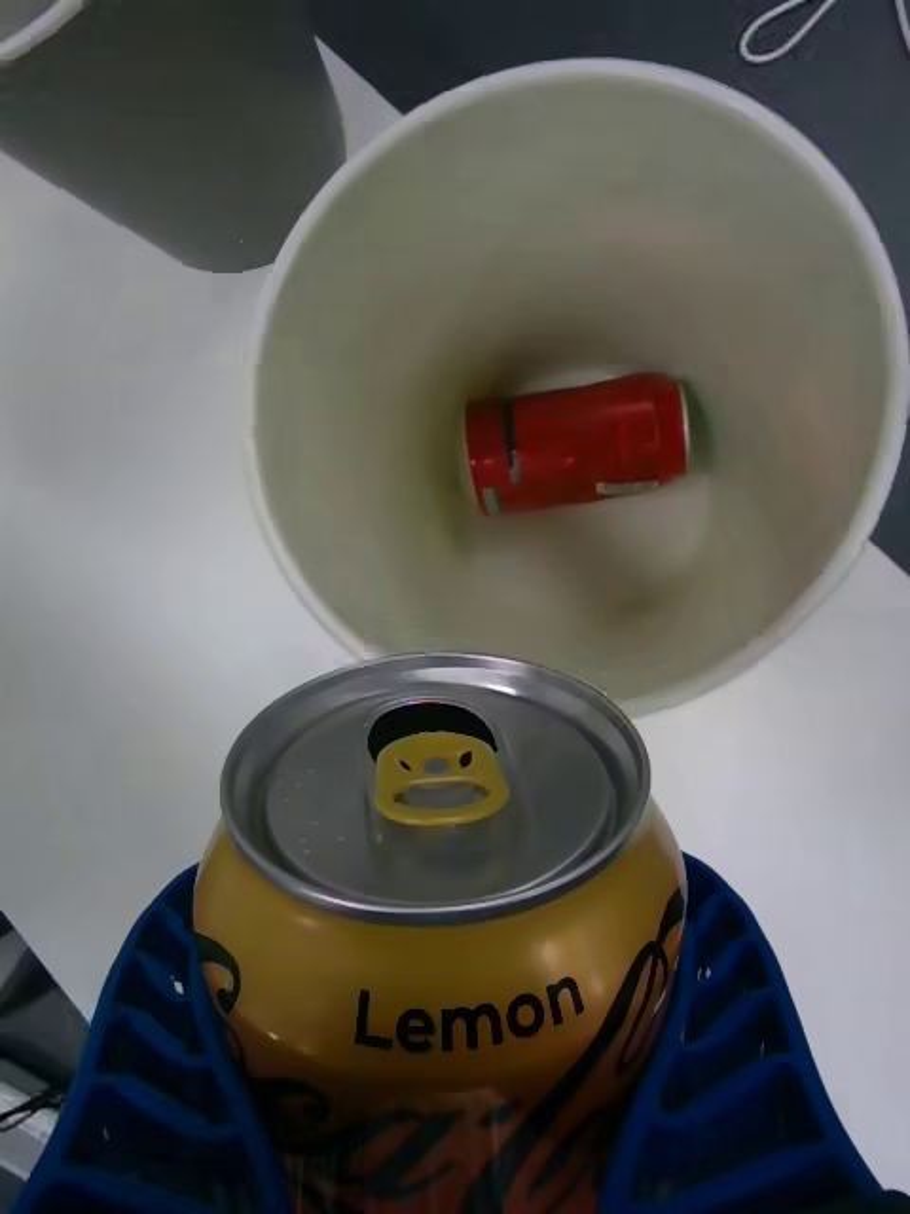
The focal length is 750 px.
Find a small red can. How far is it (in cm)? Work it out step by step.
Pixel: (579, 442)
Edges: (466, 464), (699, 423)
Size in the image = √((699 - 466)² + (464 - 423)²) = 237 px
True size ≈ 13.6 cm
Distance from the camera = focal length × true size / size in the image = 750 × 13.6 / 237 = 43.0 cm
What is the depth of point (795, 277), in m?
0.255
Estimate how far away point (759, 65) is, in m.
1.088
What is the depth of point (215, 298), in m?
0.522
